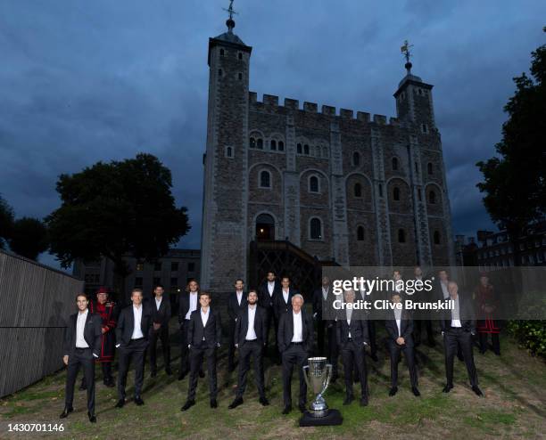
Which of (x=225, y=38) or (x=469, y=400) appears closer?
(x=469, y=400)

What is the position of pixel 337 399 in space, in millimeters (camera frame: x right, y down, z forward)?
(1224, 3401, 6773)

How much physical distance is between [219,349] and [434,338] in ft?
21.1

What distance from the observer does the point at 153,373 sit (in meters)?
8.42

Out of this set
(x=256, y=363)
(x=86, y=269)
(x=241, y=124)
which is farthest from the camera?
(x=86, y=269)

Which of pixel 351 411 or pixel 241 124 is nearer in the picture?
pixel 351 411

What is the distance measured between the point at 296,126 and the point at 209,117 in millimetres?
6728

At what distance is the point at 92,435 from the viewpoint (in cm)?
535

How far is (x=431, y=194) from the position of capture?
30641 millimetres

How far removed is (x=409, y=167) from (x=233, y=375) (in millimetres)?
26573

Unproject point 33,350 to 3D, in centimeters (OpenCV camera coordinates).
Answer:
(-567, 309, 848)

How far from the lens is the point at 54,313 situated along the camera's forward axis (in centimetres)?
962

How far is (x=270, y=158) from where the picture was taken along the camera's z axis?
26.5 metres

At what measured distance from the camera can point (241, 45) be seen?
27.2 m

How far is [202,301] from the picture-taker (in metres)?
6.93

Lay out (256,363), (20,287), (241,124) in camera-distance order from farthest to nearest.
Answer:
(241,124) > (20,287) > (256,363)

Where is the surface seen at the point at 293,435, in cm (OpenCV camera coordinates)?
(31, 316, 522)

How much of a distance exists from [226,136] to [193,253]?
108 feet

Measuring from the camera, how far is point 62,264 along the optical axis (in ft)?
89.6

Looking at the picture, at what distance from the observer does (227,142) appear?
25.2 meters

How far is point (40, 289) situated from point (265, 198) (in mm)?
17919

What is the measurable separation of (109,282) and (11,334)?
44062 millimetres

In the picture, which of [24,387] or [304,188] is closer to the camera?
[24,387]
